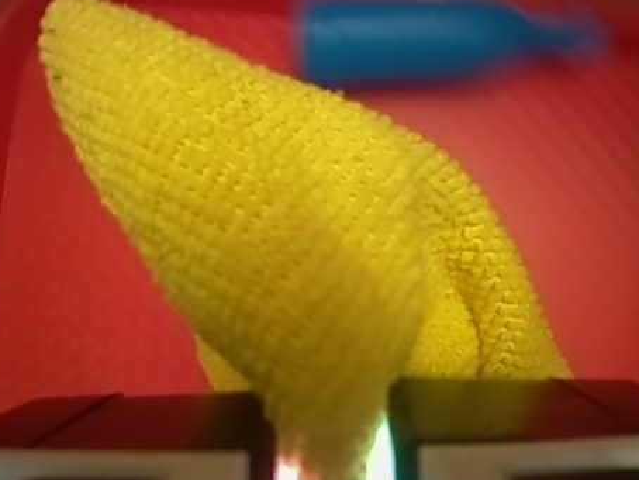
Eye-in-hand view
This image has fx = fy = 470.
Q: How far away from the viewer does the spot at pixel (425, 51) sit?
A: It's roughly 18.2 centimetres from the lens.
Q: Distance from camera to the spot at pixel (69, 204): does it exceed 32 centimetres?
A: No
Q: Report the point-to-point distance between the spot at pixel (161, 316) and the spot at pixel (69, 204).
A: They're about 6.2 centimetres apart.
Q: distance between the spot at pixel (425, 51) and the spot at pixel (466, 26)?
A: Roughly 2.0 centimetres in a straight line.
Q: What's the camera depth reading for the spot at pixel (618, 345)?
A: Close to 18.6 centimetres.
Q: Estimate the distance from the camera to the spot at pixel (161, 316).
A: Depth: 19.2 centimetres.
Q: Report the depth value at the spot at pixel (21, 308).
A: Somewhere near 19.4 centimetres.
Q: What is the depth value of the spot at pixel (466, 26)?
A: 18.3 centimetres or so.
